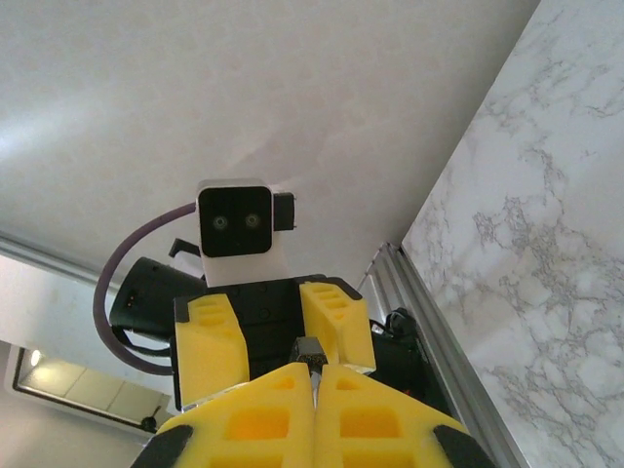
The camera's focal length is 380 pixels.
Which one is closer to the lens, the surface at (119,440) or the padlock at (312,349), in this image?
the padlock at (312,349)
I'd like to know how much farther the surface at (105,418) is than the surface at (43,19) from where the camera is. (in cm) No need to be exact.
about 239cm
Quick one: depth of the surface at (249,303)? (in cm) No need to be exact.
about 22cm
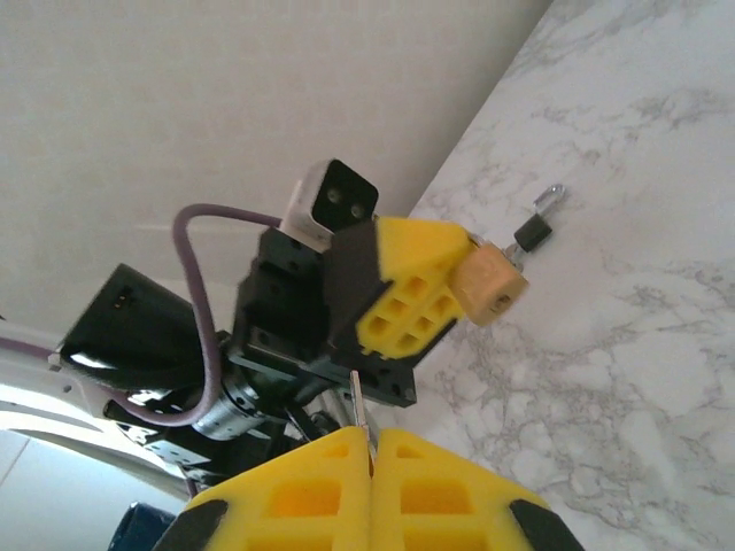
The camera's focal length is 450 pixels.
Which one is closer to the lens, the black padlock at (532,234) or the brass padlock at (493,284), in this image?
the brass padlock
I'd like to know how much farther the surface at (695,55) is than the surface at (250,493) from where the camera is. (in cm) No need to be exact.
about 29cm
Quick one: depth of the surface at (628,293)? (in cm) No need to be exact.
about 29cm
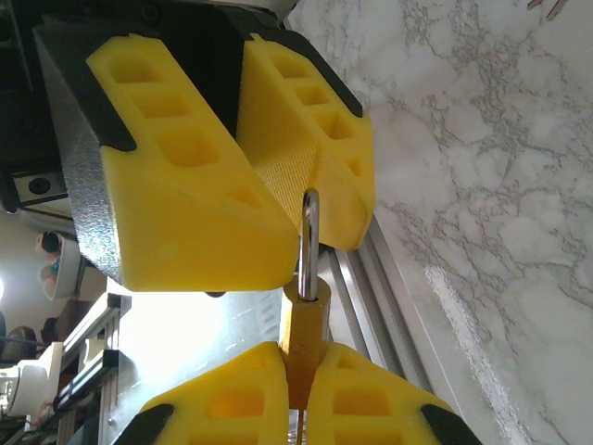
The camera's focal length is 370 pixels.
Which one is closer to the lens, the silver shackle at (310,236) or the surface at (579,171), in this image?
the silver shackle at (310,236)
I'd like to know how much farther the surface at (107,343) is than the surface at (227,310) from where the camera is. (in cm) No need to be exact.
about 27cm
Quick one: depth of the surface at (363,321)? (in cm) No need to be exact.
about 29cm
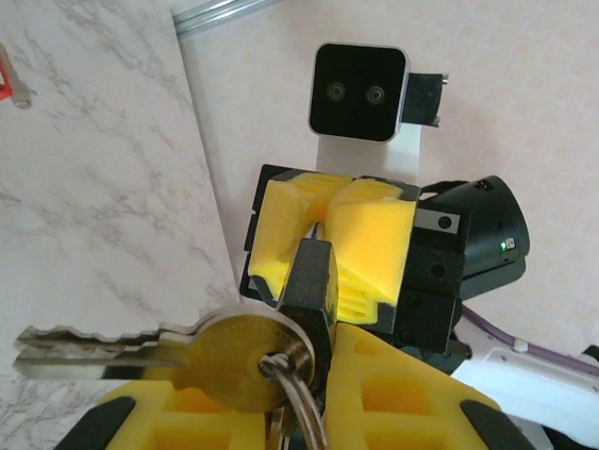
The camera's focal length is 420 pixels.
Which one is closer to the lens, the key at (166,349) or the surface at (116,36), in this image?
the key at (166,349)
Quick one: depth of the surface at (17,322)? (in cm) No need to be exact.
about 26cm
